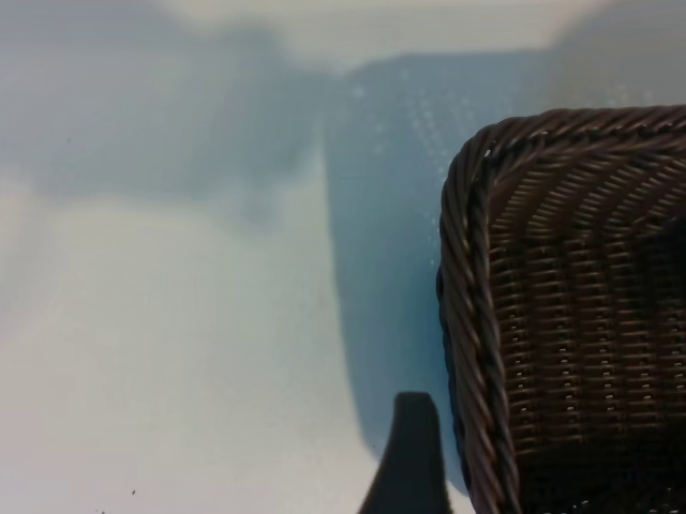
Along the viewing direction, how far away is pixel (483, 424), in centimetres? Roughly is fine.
about 24 centimetres
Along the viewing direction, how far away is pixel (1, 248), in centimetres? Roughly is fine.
about 29 centimetres
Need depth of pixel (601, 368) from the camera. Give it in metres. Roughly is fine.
about 0.34 metres
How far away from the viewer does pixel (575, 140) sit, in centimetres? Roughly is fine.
about 27 centimetres
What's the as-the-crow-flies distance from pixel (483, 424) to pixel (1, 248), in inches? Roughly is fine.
about 10 inches
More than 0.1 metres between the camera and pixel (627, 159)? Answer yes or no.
yes
